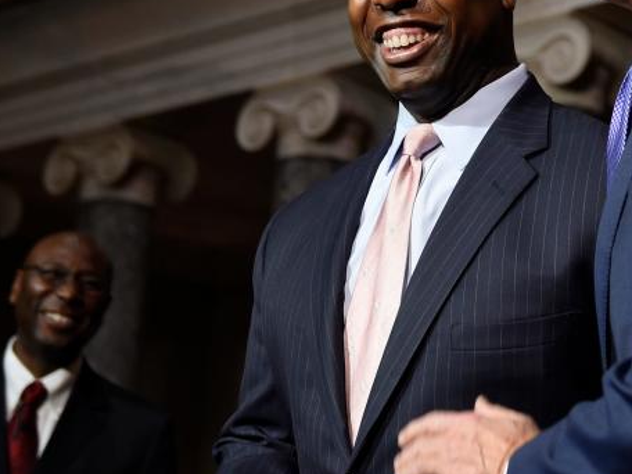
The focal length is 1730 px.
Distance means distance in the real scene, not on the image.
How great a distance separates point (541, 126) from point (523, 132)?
0.14ft

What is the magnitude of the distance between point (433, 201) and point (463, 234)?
5.6 inches

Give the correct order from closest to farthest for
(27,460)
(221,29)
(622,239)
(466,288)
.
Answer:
(622,239) < (466,288) < (27,460) < (221,29)

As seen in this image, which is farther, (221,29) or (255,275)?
(221,29)

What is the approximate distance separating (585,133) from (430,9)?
32 cm

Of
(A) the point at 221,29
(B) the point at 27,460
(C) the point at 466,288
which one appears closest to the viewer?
(C) the point at 466,288

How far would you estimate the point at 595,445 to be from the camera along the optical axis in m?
1.86

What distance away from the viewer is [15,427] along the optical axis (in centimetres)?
493

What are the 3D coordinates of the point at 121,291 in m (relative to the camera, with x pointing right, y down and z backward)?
(-1.17, 0.33, -10.58)

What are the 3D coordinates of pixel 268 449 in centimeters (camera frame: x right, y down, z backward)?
(-7, 33, -274)

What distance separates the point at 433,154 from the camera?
9.00 feet

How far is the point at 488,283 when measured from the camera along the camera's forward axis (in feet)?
8.22

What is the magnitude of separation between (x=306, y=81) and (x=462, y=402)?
7181 millimetres

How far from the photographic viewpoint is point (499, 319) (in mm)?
2486

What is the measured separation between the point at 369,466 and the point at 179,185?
8.52 meters

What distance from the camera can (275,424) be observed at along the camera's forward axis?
2.78m

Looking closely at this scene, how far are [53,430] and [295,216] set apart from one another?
217 centimetres

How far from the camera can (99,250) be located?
527 centimetres

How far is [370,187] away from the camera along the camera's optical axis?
2828 millimetres

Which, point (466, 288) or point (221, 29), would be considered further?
point (221, 29)

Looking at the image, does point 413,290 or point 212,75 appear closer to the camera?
point 413,290

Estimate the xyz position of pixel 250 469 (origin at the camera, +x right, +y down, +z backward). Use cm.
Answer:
(-10, 36, -269)

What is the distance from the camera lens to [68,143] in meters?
11.0
